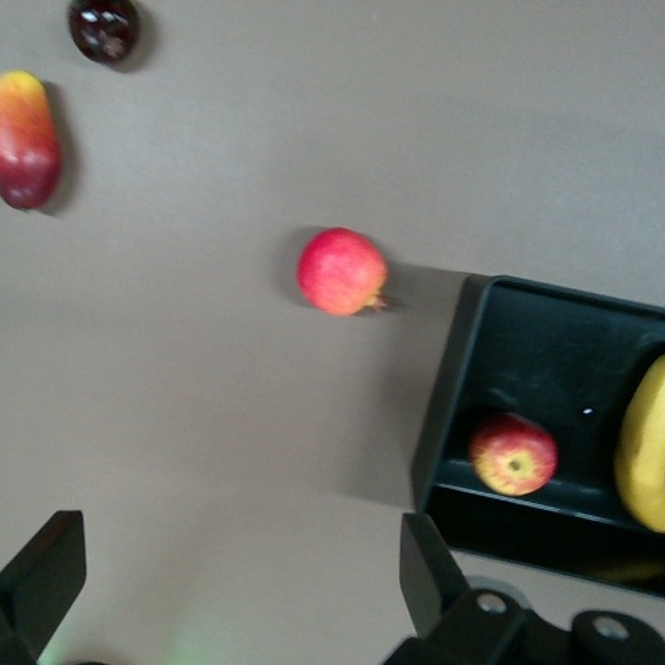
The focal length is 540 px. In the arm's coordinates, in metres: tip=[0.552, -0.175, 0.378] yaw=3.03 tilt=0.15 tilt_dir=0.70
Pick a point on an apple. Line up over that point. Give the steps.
Apple: pixel (513, 453)
Spot straight below the gripper: (304, 326)
Offset right in the image: about 0.189 m
Offset up in the image: about -0.105 m
Image right, in the arm's axes = (cos(yaw), sin(yaw)) = (cos(3.03), sin(3.03)) = (-0.994, 0.111)
Image up, in the arm's axes = (-sin(yaw), cos(yaw)) = (-0.111, -0.994)
Move = offset right * image right + offset up * image up = 0.189 * (-0.994, 0.111) + (-0.105) * (-0.111, -0.994) = (-0.176, 0.125) m
Target = tip + move = (0.552, -0.175) + (-0.176, 0.125) = (0.376, -0.050) m
Distance to move = sqrt((-0.176)^2 + 0.125^2) = 0.216 m
Lined up before moving (within 0.02 m)? 0.216 >= 0.02, so no
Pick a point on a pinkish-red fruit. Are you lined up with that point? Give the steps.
Pinkish-red fruit: pixel (341, 270)
Spot straight below the gripper: (304, 326)
Offset right in the image: about 0.036 m
Offset up in the image: about 0.060 m
Image right, in the arm's axes = (cos(yaw), sin(yaw)) = (cos(3.03), sin(3.03)) = (-0.994, 0.111)
Image up, in the arm's axes = (-sin(yaw), cos(yaw)) = (-0.111, -0.994)
Move = offset right * image right + offset up * image up = 0.036 * (-0.994, 0.111) + 0.060 * (-0.111, -0.994) = (-0.042, -0.056) m
Target = tip + move = (0.552, -0.175) + (-0.042, -0.056) = (0.510, -0.231) m
Distance to move = sqrt((-0.042)^2 + (-0.056)^2) = 0.070 m
Lined up (within 0.02 m)? 0.070 >= 0.02, so no
